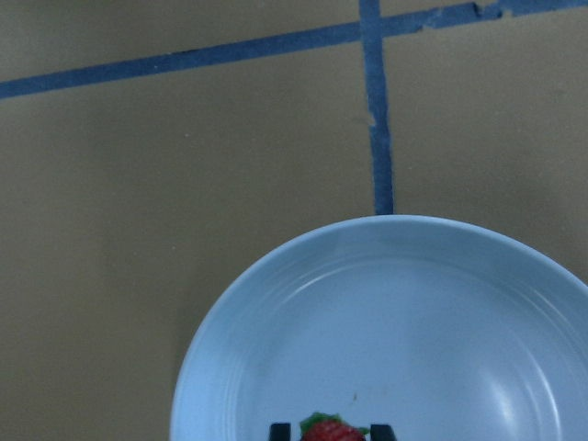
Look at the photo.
Point (331, 413) is at a depth of 200mm.
The offset in depth of point (54, 400) relative to point (298, 415) is 32mm.
The distance from the camera to point (147, 415) is 224mm.
The distance separating point (298, 415) and point (75, 335) is roughly 129mm.
The actual distance between point (211, 231) and point (54, 400) is close to 132mm.
The real-world distance between point (331, 413) and point (532, 426) is approximately 88mm.
The estimated depth of point (532, 426) from the camera is 184mm.
By my estimate, point (211, 231) is 219mm from the camera.
